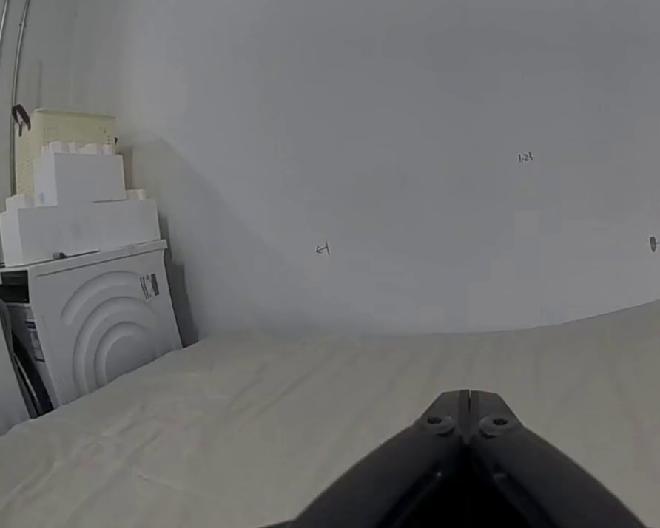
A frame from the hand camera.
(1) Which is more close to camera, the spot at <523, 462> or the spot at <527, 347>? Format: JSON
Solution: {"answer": "spot at <523, 462>"}
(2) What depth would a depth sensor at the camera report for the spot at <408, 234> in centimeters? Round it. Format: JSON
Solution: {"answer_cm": 120}
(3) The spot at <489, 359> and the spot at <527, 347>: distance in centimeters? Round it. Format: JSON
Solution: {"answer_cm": 10}
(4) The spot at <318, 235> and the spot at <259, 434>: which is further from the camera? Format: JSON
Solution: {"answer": "spot at <318, 235>"}
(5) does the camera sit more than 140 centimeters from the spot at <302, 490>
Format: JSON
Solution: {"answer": false}
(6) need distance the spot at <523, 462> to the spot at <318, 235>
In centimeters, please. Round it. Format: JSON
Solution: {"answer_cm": 127}
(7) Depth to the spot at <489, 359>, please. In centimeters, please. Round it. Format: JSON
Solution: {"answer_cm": 87}
